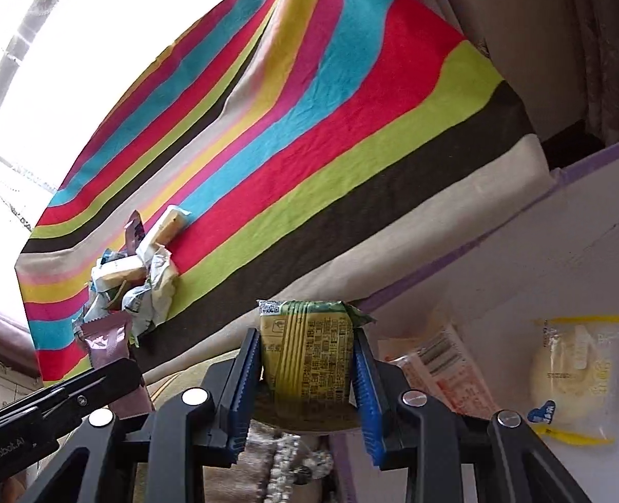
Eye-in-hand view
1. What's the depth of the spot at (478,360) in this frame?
211 millimeters
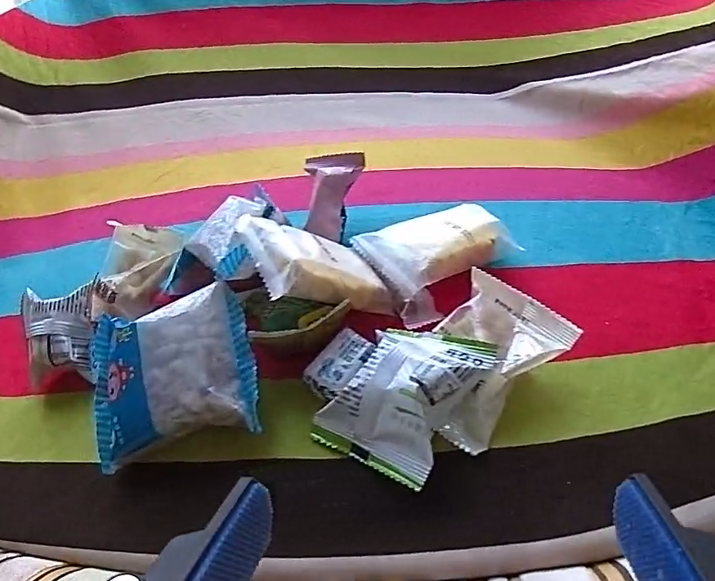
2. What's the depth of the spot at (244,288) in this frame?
243 millimeters
